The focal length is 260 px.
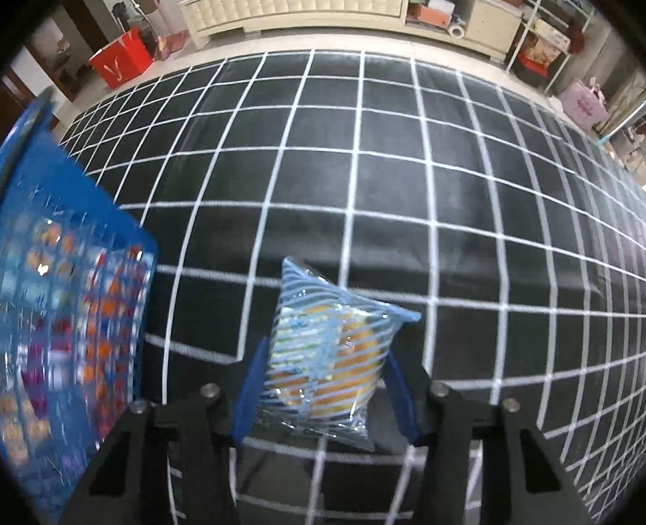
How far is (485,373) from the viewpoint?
0.371ft

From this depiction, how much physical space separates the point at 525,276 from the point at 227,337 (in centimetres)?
18.3

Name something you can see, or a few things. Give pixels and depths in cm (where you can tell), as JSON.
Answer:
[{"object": "striped blue packet", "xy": [327, 355], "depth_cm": 10.5}, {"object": "blue basket", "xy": [68, 208]}]

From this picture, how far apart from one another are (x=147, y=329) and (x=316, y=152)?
0.157 m

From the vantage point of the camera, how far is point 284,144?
16.1 cm

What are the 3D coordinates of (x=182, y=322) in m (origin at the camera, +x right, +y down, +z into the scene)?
(-0.082, 0.034, 0.131)

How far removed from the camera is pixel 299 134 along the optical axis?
16.3 centimetres

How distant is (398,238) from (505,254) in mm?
73

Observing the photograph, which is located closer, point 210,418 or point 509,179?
point 210,418

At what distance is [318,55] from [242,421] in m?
0.291

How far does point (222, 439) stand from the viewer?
0.060 metres

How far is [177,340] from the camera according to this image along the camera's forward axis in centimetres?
12.8

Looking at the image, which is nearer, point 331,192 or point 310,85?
point 331,192

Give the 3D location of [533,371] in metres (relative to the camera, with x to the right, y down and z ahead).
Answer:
(0.132, 0.066, 0.109)

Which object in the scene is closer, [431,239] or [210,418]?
[210,418]

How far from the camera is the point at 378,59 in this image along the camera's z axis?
19.1 centimetres

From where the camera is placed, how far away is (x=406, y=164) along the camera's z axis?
0.151 metres

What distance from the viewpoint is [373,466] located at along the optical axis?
0.338ft
